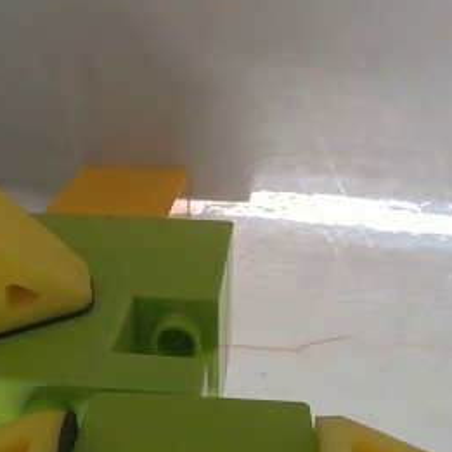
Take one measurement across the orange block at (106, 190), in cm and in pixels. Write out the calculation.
True size ≈ 3.4 cm
Endpoints: (63, 189), (184, 192)
Size in the image = √((184 − 63)² + (192 − 189)²) = 121 px
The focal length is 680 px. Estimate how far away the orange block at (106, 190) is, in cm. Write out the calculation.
Distance = focal length × true size ÷ size in the image = 680 × 3.4 ÷ 121 = 19.1 cm
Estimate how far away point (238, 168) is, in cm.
19.7
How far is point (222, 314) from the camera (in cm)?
13.7
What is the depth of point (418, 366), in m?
0.217
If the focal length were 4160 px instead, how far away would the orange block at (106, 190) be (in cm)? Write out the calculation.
Distance = focal length × true size ÷ size in the image = 4160 × 3.4 ÷ 121 = 116.9 cm
